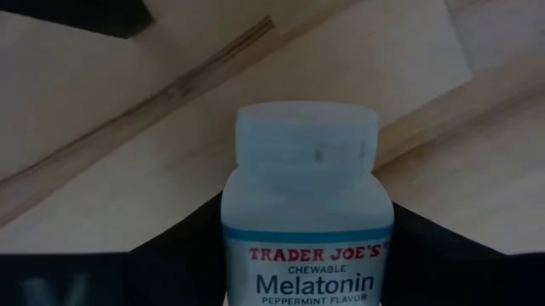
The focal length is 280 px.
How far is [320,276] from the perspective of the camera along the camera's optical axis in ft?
0.227

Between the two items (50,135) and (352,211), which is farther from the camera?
(50,135)

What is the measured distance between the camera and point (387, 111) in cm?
9.1

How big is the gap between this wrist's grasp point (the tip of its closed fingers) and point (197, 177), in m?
0.041

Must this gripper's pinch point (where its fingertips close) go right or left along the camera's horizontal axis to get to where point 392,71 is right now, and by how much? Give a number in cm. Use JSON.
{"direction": "right", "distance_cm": 2.7}

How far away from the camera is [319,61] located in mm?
86

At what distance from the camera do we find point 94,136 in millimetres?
95

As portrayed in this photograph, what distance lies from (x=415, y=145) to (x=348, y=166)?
0.130ft

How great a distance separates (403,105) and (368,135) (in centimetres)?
3.0

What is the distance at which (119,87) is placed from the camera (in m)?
0.090

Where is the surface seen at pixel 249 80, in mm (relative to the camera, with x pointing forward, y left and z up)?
(88, 8, 24)

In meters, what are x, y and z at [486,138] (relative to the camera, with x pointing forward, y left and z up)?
(0.093, -0.072, 0.006)

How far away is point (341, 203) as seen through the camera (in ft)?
0.225

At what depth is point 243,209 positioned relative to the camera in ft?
0.226

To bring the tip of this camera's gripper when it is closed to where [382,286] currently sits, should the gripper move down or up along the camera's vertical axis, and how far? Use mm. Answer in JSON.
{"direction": "down", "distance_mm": 18}

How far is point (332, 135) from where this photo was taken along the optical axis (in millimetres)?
66

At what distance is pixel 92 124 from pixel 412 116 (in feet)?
0.356

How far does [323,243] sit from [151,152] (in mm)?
66

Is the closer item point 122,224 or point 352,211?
point 352,211

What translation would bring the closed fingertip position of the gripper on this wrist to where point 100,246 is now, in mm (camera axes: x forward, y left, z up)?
(0, 80, -17)

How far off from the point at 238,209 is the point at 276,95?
0.040m

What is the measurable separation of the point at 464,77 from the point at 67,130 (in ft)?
0.438

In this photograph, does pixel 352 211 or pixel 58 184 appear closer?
pixel 352 211

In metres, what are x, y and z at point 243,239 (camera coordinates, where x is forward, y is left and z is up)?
(0.069, 0.008, -0.021)

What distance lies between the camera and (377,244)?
0.070 m
